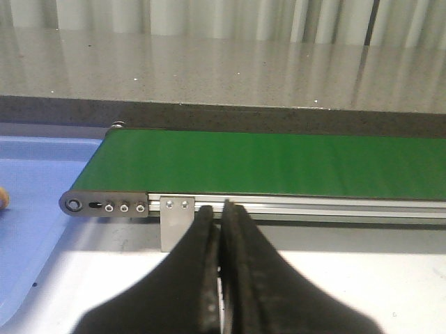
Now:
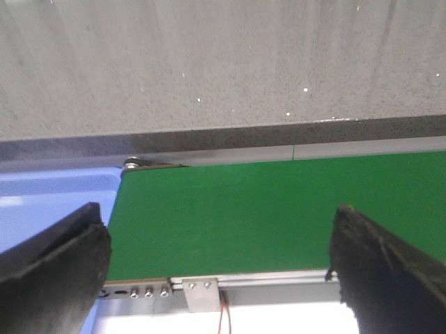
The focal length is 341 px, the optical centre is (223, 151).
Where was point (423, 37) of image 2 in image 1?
[384, 75]
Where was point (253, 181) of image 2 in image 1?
[234, 142]
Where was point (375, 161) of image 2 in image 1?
[345, 139]
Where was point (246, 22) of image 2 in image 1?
[233, 57]
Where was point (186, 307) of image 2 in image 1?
[158, 245]
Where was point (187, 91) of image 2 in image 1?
[178, 84]
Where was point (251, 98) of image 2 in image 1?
[235, 91]
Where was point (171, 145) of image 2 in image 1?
[158, 118]
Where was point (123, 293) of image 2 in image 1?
[98, 208]
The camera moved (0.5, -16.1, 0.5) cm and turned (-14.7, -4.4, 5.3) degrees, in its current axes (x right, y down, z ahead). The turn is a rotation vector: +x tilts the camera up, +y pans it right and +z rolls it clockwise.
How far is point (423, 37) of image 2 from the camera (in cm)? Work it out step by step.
Match in image 1: (384, 75)
Lens distortion: small
With the camera's turn undone = (384, 75) rotated by (14.7, 4.4, -5.3) degrees = (424, -49)
Disparity in y = -49 - 37 = -86 px
Pixels from centre = -49 - 151 = -200 px
Depth = (focal length · move down - pixels from centre · move ahead) / disparity = (341 · (-16.1) - (-200) · 0.5) / (-86) = (-5490.1 - (-100)) / (-86) = -5390.1 / (-86) = 62.7 cm
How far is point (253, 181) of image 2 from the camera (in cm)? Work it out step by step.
Match in image 1: (234, 142)
Lens distortion: small
With the camera's turn undone = (234, 142) rotated by (14.7, 4.4, -5.3) degrees = (256, 49)
Disparity in y = 49 - 181 = -132 px
Pixels from centre = 49 - 151 = -102 px
Depth = (focal length · move down - pixels from centre · move ahead) / disparity = (341 · (-16.1) - (-102) · 0.5) / (-132) = (-5490.1 - (-51)) / (-132) = -5439.1 / (-132) = 41.2 cm
